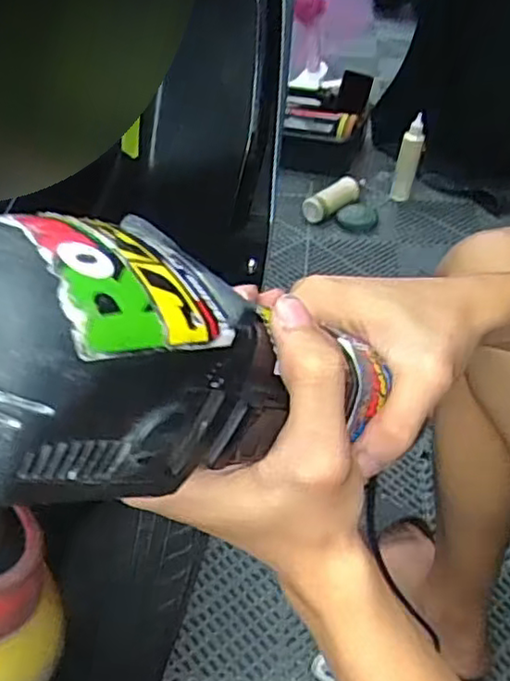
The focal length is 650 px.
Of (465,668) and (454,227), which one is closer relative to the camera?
(465,668)

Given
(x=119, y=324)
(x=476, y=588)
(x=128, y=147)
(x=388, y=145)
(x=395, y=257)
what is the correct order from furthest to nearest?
(x=388, y=145) → (x=395, y=257) → (x=476, y=588) → (x=128, y=147) → (x=119, y=324)

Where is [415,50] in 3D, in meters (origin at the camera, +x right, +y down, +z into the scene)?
(0.391, -0.709, 1.662)

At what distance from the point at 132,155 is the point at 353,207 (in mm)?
1135

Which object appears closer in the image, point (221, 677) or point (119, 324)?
point (119, 324)

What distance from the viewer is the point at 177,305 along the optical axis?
0.172 m

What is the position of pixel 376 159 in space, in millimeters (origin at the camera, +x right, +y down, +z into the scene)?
(316, -470, 1751)

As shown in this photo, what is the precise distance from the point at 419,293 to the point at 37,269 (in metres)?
0.228

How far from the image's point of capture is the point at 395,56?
270.1 centimetres

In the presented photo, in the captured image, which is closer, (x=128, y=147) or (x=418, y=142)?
(x=128, y=147)

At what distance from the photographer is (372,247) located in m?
1.520

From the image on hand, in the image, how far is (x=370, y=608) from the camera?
0.266 metres

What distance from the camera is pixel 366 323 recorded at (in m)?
0.315

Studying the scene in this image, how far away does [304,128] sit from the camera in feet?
5.630

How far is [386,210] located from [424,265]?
0.729 feet

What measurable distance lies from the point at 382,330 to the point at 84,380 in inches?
7.53

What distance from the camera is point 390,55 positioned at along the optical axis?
2669mm

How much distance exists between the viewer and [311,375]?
21.6 cm

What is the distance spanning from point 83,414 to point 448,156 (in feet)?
5.467

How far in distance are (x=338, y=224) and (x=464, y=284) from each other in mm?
1274

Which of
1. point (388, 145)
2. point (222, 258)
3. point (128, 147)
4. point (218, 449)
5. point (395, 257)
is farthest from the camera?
point (388, 145)

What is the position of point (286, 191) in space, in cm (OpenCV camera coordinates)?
(7.8, -37.4, 167.3)

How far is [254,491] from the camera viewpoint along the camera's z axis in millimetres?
234
